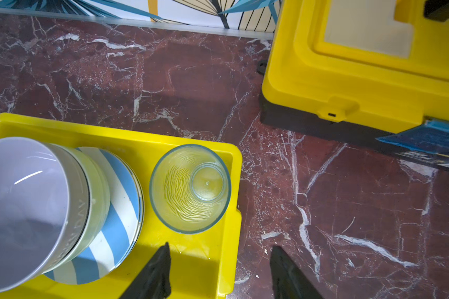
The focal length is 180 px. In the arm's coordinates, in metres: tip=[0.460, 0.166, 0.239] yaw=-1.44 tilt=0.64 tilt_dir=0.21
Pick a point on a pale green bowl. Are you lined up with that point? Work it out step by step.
Pale green bowl: pixel (95, 198)
Spot straight below the gripper: (222, 215)
Error right in the picture ≈ -0.162 m
Error up in the picture ≈ 0.020 m
Picture right, in the arm's axes = (cos(yaw), sin(yaw)) = (cos(-1.44), sin(-1.44)) = (0.130, -0.991)
Picture up, in the arm's axes = (-sin(yaw), cos(yaw)) = (0.991, 0.130)
Move = error right × picture right + error up × picture up = -0.162 × (0.130, -0.991) + 0.020 × (0.991, 0.130) = (-0.001, 0.163) m
New position = tip + move = (0.460, 0.166) + (-0.001, 0.163) = (0.459, 0.329) m
Length of the move = √((-0.001)² + 0.163²) = 0.163 m
Lined up (within 0.02 m)? 0.163 ≥ 0.02, so no
